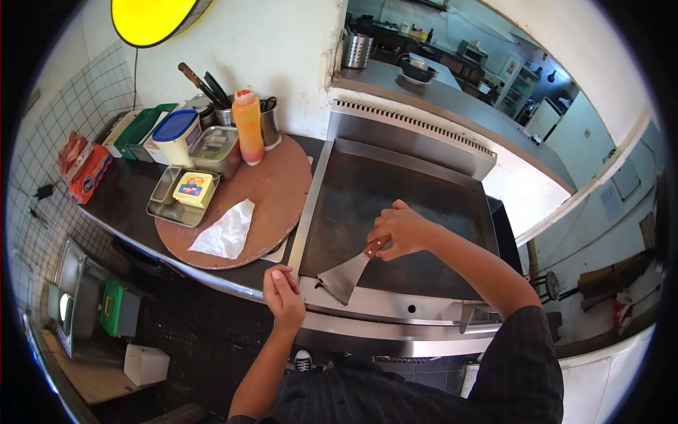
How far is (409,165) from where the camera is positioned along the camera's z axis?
67.8 centimetres

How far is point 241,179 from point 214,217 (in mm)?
160

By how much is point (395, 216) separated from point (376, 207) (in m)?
0.199

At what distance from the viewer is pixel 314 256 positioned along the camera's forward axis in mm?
500

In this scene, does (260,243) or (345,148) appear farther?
(345,148)

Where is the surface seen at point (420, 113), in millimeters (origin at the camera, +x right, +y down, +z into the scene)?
(279, -369, 641)

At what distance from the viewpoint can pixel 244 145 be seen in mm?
597

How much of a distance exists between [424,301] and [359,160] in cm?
46.4

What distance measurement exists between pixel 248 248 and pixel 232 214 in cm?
11.4

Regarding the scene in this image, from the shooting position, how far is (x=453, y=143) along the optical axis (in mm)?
607

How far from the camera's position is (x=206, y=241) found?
0.529 metres

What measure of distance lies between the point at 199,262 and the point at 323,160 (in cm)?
46.5

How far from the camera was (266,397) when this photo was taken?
0.275m

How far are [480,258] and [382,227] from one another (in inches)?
7.92

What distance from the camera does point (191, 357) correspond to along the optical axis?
38.48 inches

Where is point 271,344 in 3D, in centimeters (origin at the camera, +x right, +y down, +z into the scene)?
(-12.2, 22.6, 33.5)

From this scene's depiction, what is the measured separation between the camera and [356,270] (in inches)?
18.24

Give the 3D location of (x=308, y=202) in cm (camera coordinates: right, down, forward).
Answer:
(-7.6, -4.7, 55.1)

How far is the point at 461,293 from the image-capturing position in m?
0.496
